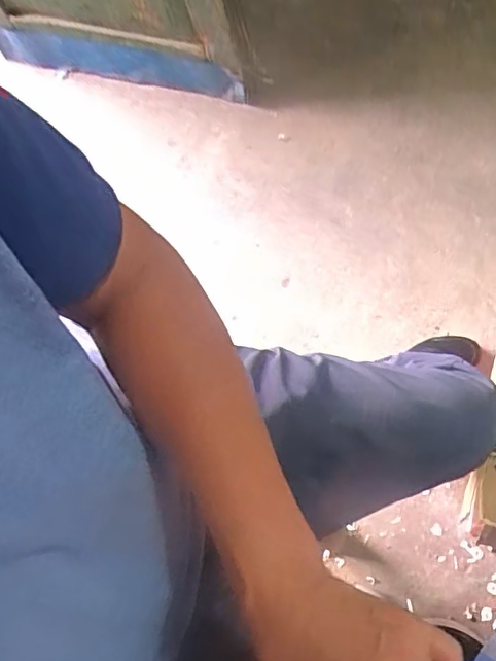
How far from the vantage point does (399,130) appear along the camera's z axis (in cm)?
122.1

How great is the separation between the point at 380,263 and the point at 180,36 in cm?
55.7

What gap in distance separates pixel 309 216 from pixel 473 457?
757mm

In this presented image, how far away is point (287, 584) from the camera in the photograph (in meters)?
0.298

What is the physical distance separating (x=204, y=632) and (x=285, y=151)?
3.299 ft

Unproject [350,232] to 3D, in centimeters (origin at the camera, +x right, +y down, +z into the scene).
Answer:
(20.6, -17.9, 114.5)

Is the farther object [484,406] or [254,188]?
[254,188]

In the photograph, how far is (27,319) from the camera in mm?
329

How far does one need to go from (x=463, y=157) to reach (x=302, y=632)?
3.836 feet

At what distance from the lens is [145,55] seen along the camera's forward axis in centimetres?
133.2

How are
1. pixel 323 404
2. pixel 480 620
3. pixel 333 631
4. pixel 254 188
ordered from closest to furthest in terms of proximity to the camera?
pixel 333 631 → pixel 323 404 → pixel 480 620 → pixel 254 188

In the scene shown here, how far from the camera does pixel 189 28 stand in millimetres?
1223

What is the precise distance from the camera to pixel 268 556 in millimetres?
308

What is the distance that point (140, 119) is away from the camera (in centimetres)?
137.4

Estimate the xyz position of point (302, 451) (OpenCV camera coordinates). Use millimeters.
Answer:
(45, 100, 458)

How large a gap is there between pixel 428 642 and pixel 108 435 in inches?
8.85

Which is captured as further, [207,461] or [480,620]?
[480,620]

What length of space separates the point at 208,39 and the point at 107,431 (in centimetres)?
104.3

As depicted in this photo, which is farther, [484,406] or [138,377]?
[484,406]

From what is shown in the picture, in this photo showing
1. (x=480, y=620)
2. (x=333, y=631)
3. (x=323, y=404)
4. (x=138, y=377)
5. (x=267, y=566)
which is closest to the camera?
(x=333, y=631)

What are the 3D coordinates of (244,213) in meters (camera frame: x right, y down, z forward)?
(0.008, -0.214, 1.218)

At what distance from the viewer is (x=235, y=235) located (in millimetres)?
1206

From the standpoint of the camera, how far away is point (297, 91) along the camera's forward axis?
4.833ft
